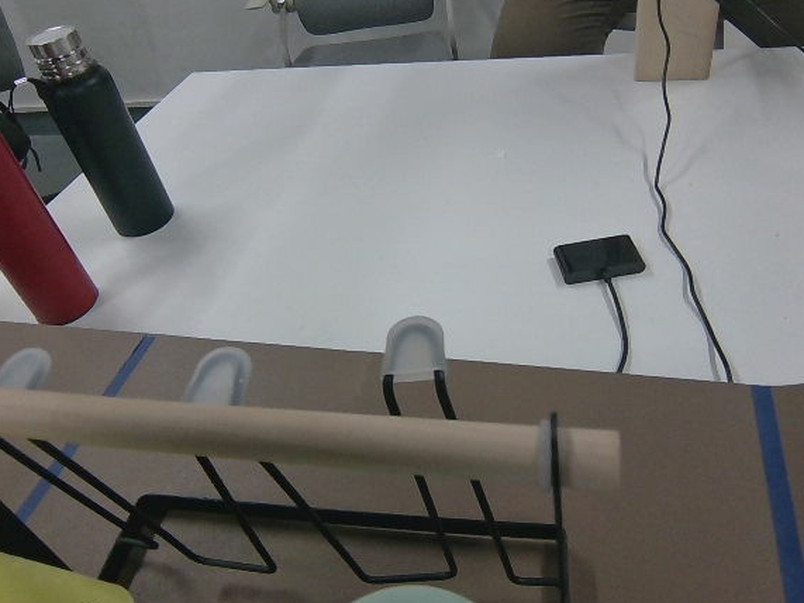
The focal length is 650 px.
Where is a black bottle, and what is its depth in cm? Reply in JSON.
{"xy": [76, 89], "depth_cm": 65.4}
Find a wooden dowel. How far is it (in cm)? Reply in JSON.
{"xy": [271, 434], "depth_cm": 17.0}
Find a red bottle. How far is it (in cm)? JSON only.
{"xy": [11, 223], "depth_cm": 59.2}
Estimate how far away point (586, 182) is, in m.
0.725
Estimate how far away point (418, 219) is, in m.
0.717
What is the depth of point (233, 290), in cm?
66.7
